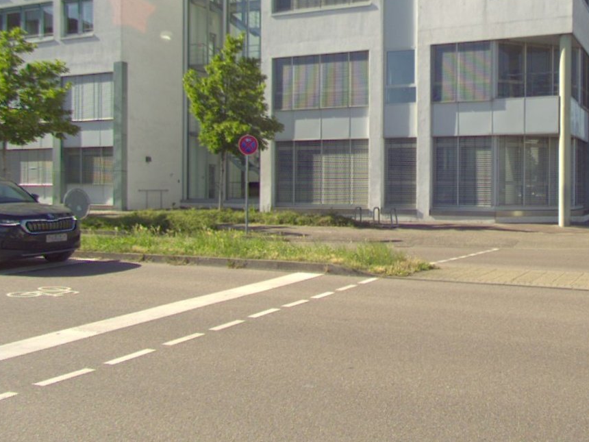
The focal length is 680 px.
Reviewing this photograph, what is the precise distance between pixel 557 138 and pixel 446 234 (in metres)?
7.60

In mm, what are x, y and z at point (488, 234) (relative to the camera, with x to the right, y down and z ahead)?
(6221, 430, 21288)

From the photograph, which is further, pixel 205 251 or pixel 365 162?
pixel 365 162

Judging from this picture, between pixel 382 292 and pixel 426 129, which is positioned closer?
pixel 382 292

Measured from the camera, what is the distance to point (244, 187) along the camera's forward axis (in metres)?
37.9

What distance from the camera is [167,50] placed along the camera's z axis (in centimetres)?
3671

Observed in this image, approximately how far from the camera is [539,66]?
28.9 m

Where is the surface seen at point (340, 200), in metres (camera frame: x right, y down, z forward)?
(1.97, -0.84, 28.51)

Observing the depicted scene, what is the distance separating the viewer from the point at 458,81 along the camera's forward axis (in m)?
25.2

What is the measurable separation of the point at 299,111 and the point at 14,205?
56.0 feet

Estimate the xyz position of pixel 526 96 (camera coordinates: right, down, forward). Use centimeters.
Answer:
(883, -460, 2488)

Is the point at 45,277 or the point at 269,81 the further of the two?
the point at 269,81

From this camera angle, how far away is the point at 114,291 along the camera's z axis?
1045 cm

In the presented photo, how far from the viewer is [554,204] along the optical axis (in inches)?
1000

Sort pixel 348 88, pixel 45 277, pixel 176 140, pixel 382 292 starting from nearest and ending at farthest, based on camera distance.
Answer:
pixel 382 292 → pixel 45 277 → pixel 348 88 → pixel 176 140

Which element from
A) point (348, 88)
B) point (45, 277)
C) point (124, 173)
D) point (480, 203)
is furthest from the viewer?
point (124, 173)

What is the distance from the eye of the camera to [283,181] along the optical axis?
29702 mm

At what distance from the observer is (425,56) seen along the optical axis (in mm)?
25805

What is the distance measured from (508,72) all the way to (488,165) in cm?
668

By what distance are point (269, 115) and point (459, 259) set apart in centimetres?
1646

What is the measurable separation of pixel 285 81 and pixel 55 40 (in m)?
13.9

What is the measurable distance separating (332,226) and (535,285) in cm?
1428

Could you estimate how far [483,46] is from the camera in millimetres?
24909
